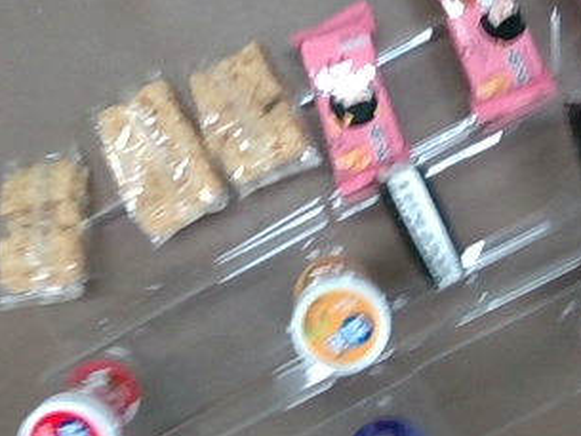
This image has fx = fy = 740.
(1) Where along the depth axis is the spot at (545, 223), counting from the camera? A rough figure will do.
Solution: Depth: 57 cm.
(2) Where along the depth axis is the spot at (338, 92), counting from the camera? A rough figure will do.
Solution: Depth: 51 cm.
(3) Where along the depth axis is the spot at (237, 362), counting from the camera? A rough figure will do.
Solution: Depth: 59 cm.
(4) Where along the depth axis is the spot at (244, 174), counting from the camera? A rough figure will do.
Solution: Depth: 52 cm.
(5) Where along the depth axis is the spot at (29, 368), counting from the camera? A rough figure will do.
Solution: Depth: 60 cm.
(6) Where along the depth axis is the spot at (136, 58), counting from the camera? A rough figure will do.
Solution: Depth: 57 cm.
